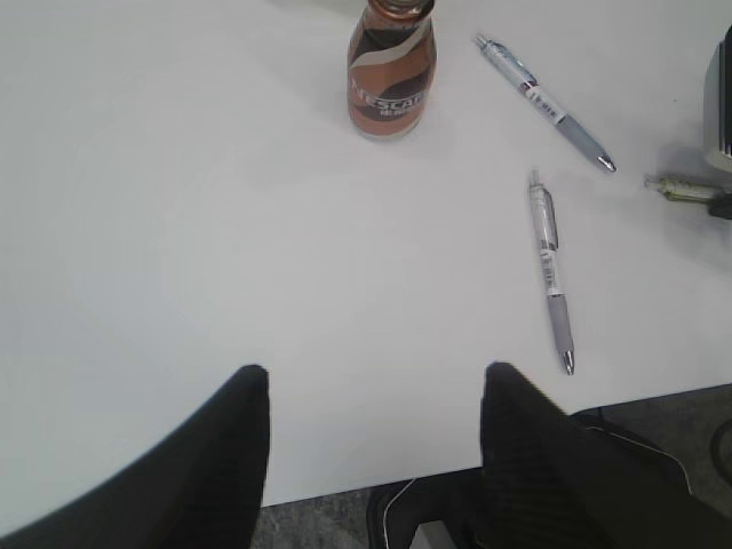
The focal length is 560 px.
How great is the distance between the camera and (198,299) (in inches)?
15.50

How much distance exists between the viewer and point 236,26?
0.442 meters

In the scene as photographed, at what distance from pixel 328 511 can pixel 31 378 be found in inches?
34.18

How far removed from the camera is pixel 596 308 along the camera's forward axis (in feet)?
1.334

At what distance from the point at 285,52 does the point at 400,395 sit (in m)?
0.273

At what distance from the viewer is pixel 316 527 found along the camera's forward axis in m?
1.114

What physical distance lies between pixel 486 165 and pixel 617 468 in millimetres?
365

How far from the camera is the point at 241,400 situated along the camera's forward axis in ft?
0.327

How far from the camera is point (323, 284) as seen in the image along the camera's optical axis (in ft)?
1.313

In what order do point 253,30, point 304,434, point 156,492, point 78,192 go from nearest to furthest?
point 156,492 < point 304,434 < point 78,192 < point 253,30

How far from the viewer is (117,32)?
1.435 feet

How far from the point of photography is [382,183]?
16.50 inches

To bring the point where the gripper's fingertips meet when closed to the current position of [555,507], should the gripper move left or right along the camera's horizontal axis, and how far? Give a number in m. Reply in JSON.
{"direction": "right", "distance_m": 0.024}

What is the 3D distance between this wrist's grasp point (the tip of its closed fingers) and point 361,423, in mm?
273

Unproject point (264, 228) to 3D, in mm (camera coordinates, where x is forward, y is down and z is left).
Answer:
(407, -20, 74)

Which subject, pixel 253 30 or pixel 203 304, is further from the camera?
pixel 253 30

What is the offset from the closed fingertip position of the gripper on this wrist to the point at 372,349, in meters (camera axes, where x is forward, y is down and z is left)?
(0.271, 0.033, -0.001)

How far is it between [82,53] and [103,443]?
0.287 m

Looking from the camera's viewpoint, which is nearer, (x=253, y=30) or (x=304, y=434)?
(x=304, y=434)

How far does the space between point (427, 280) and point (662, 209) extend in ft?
0.612

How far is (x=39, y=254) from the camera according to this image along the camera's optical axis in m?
0.397

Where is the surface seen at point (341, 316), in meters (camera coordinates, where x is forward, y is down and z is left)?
(0.396, 0.042, 0.018)

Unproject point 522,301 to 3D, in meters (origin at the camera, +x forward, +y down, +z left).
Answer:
(0.405, 0.032, -0.111)

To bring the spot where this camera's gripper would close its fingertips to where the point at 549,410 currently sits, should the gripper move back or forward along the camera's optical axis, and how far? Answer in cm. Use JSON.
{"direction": "back", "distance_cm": 2.4}

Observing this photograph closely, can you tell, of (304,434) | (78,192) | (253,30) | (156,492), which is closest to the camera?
(156,492)

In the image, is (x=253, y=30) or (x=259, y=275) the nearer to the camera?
(x=259, y=275)

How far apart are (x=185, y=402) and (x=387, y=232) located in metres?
0.181
